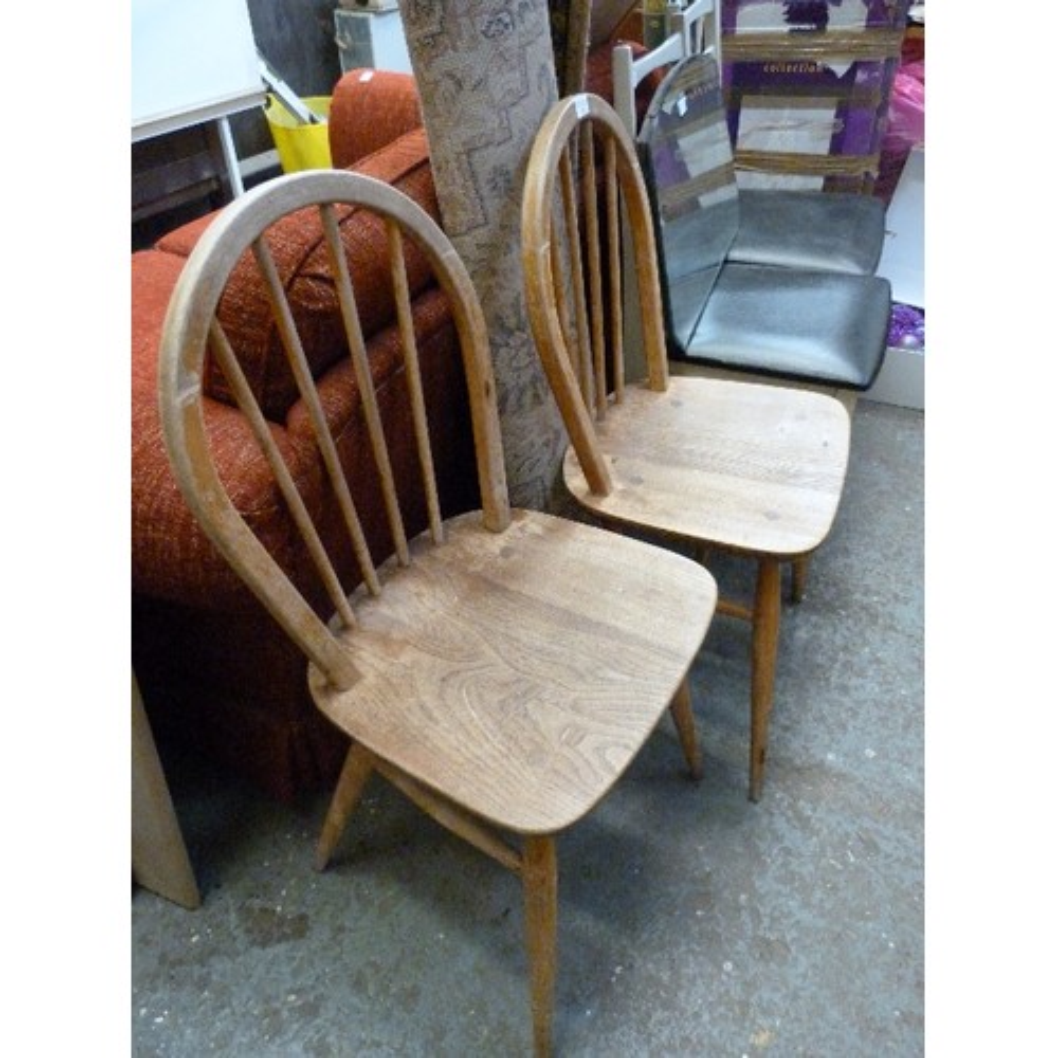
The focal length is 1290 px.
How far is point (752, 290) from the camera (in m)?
1.89
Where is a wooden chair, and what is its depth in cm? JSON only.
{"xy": [663, 417], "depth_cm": 159.1}
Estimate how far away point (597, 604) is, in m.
1.33
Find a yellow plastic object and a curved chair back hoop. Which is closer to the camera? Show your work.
Yellow plastic object: pixel (299, 136), depth ≈ 282.3 cm
Curved chair back hoop: pixel (210, 335), depth ≈ 110.8 cm
Comparison: 110.8 < 282.3
Closer to the camera: curved chair back hoop
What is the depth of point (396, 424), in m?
1.45
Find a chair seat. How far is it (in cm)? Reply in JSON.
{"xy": [517, 669], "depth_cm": 126.8}
